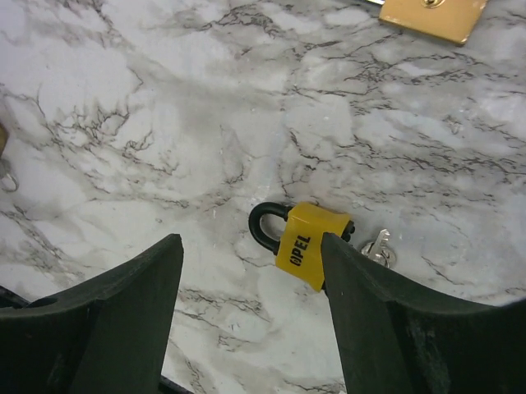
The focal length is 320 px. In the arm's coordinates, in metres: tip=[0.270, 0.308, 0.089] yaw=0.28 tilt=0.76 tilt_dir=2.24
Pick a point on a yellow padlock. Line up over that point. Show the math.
Yellow padlock: pixel (298, 249)
Spot straight below the gripper: (286, 214)
Error right in the picture: about 0.010 m
Error up in the picture: about -0.020 m
Picture right, in the arm's axes = (cos(yaw), sin(yaw)) = (cos(0.28), sin(0.28)) = (0.961, 0.276)
Picture up, in the arm's axes = (-sin(yaw), cos(yaw)) = (-0.276, 0.961)
Move = error right * picture right + error up * picture up = 0.010 * (0.961, 0.276) + (-0.020) * (-0.276, 0.961) = (0.015, -0.016) m
Goal = tip + move = (0.270, 0.308) + (0.015, -0.016) = (0.285, 0.292) m
Distance to move = sqrt(0.015^2 + (-0.016)^2) = 0.022 m
Lined up already (within 0.02 m)? 0.022 >= 0.02, so no
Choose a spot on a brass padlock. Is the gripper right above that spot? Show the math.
Brass padlock: pixel (448, 20)
Spot straight below the gripper: (286, 214)
Error right in the picture: about 0.083 m
Error up in the picture: about 0.103 m
Picture right, in the arm's axes = (cos(yaw), sin(yaw)) = (cos(0.28), sin(0.28)) = (0.961, 0.276)
Picture up, in the arm's axes = (-sin(yaw), cos(yaw)) = (-0.276, 0.961)
Move = error right * picture right + error up * picture up = 0.083 * (0.961, 0.276) + 0.103 * (-0.276, 0.961) = (0.051, 0.122) m
Goal = tip + move = (0.270, 0.308) + (0.051, 0.122) = (0.321, 0.430) m
Distance to move = sqrt(0.051^2 + 0.122^2) = 0.132 m
Lined up (within 0.02 m)? 0.132 >= 0.02, so no
